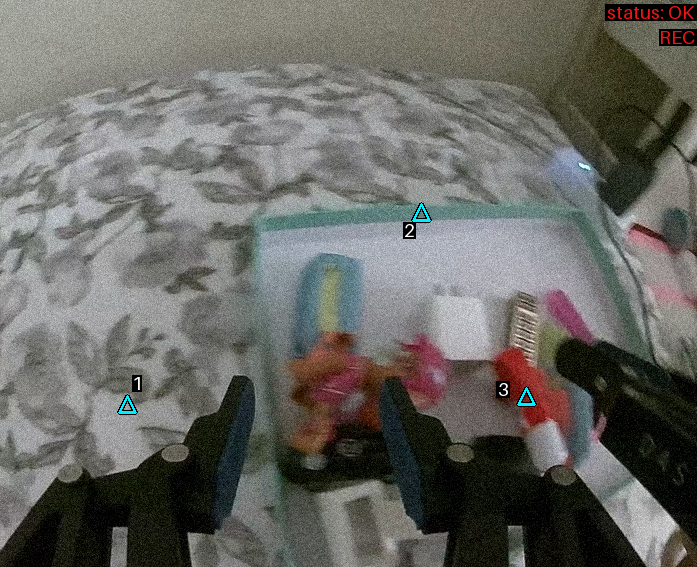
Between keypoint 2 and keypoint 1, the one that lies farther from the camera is keypoint 2.
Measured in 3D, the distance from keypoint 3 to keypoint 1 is 0.233 m.
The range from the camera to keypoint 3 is 0.171 m.
